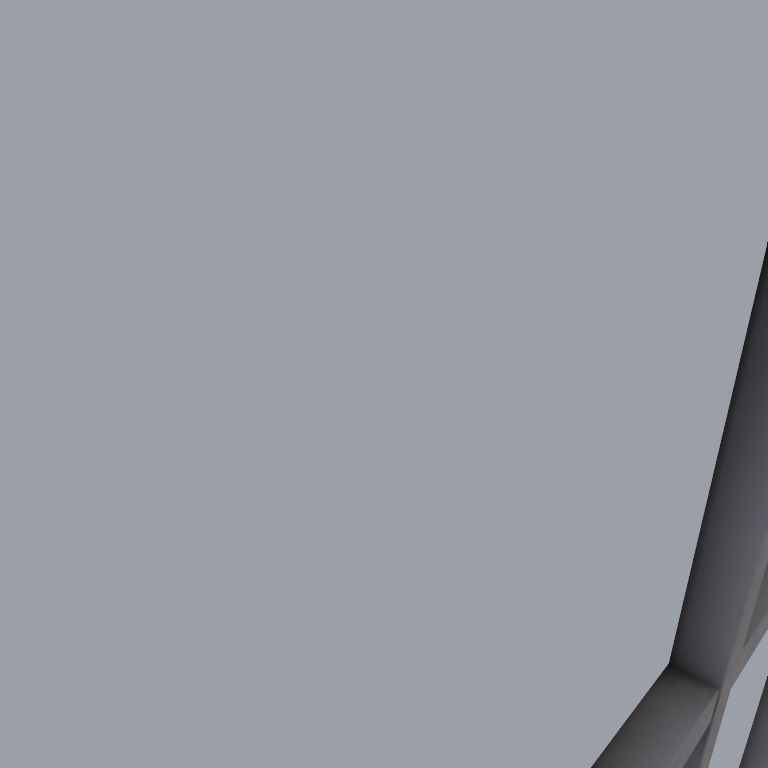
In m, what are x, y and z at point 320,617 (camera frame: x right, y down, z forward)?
(-0.020, 0.075, 0.231)

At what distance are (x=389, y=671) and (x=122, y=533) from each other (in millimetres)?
147

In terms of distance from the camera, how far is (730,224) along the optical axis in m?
0.417

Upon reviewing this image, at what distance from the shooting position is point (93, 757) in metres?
0.178

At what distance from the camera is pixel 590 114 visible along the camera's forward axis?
0.265m

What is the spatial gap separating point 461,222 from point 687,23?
0.535 feet

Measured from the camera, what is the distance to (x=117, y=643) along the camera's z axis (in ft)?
0.568

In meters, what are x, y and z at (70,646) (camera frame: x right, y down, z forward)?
(-0.071, 0.060, 0.163)

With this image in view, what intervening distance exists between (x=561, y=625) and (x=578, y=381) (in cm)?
15.7

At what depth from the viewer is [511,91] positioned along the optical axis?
0.225m

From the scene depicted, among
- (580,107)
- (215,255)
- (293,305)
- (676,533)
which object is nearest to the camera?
(215,255)

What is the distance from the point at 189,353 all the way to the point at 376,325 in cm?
6.3

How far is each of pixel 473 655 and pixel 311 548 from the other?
0.146 m

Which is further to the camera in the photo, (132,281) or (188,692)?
(188,692)

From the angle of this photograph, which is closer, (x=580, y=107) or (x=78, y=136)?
(x=78, y=136)

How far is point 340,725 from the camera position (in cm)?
25.9

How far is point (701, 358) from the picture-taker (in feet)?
1.476

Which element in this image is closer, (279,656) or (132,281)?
(132,281)

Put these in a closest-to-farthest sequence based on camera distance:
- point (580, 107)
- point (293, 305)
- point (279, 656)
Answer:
point (293, 305) < point (279, 656) < point (580, 107)

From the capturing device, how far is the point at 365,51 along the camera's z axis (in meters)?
0.177

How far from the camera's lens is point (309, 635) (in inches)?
9.04

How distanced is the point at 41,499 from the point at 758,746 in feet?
5.054

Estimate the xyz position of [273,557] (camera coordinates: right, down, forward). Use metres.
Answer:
(-0.032, 0.050, 0.206)
